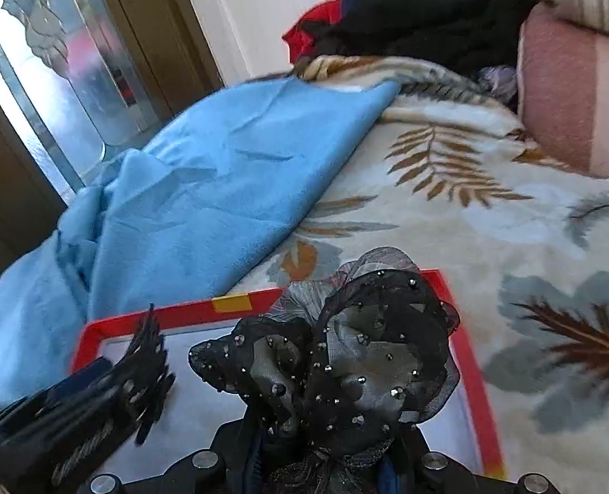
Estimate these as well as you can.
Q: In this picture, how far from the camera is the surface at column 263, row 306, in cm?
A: Approximately 22.3 centimeters.
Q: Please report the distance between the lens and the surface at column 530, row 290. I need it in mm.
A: 208 millimeters from the camera.
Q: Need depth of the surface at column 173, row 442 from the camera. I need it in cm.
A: Roughly 17.6 centimeters.
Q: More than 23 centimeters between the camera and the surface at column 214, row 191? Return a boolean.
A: true
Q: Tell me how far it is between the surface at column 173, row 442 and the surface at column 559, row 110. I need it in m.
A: Approximately 0.523 meters.
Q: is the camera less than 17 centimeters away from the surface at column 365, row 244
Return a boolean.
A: false
